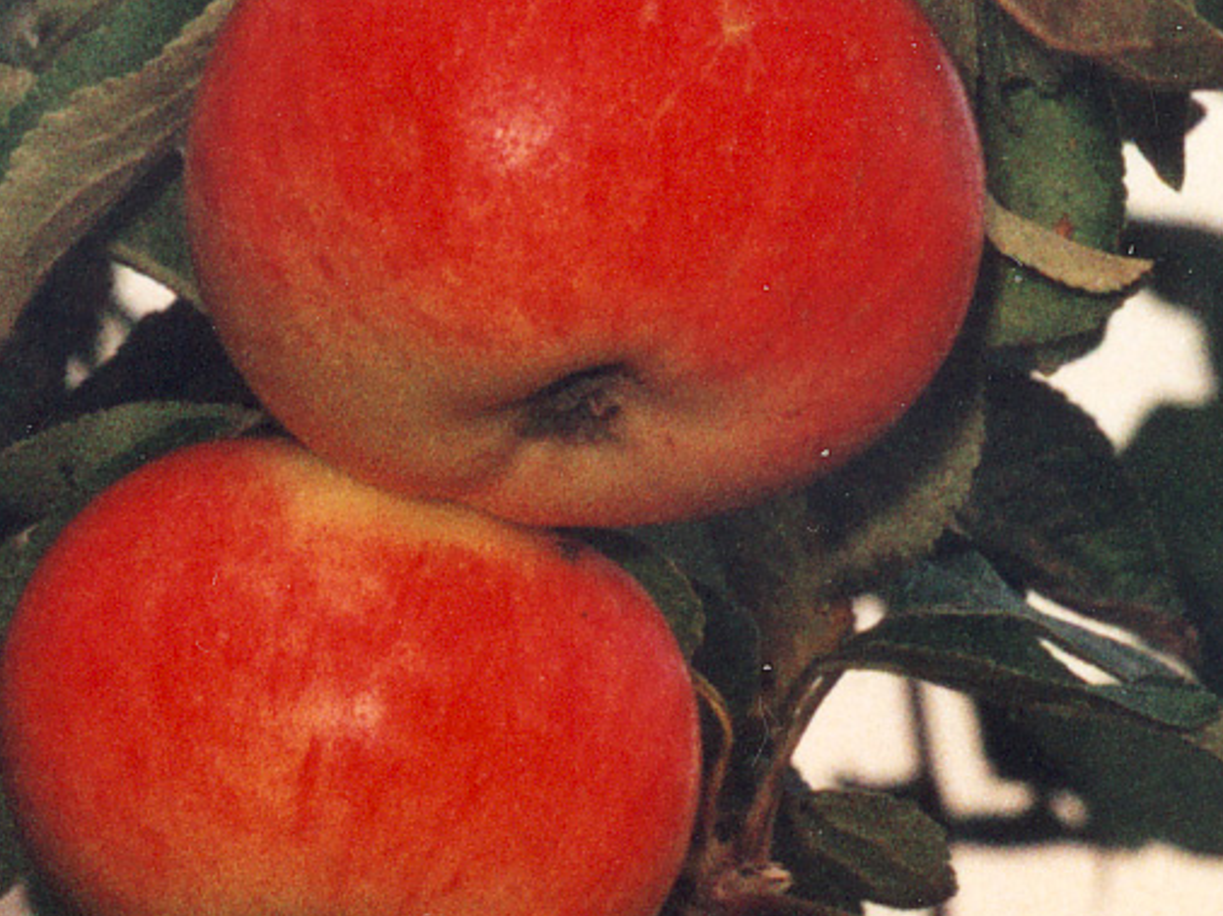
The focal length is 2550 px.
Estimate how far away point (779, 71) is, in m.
0.245
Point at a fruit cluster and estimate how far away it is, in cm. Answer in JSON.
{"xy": [453, 397], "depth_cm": 25.7}
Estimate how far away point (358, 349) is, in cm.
25.2
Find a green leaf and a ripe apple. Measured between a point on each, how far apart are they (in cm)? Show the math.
Green leaf: pixel (83, 143), depth ≈ 27.0 cm
Ripe apple: pixel (578, 187), depth ≈ 24.1 cm
Gap across the image ≈ 5.3 cm
Depth gap = 27.0 - 24.1 = 2.9 cm
Total distance = √(gap across the image² + depth gap²) = √(5.3² + 2.9²) = 6.0 cm
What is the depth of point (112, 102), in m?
0.267
